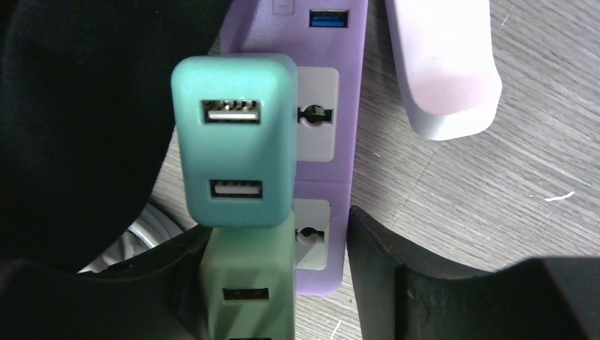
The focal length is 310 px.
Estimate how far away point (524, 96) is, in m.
0.128
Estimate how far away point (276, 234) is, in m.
0.088
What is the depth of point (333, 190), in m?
0.116
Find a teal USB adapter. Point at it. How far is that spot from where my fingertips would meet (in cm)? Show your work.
Where the fingertips would meet: at (290, 211), depth ≈ 14.9 cm
Teal USB adapter: at (234, 90), depth ≈ 6.7 cm
Ahead = object depth - fingertip depth = 6.7 - 14.9 = -8.2 cm
Right of the fingertips ≈ -1.0 cm
Down from the fingertips ≈ -3.6 cm
Straight-line distance = √(ahead² + right² + down²) = √((-8.2)² + (-1.0)² + (-3.6)²) = 9.0 cm
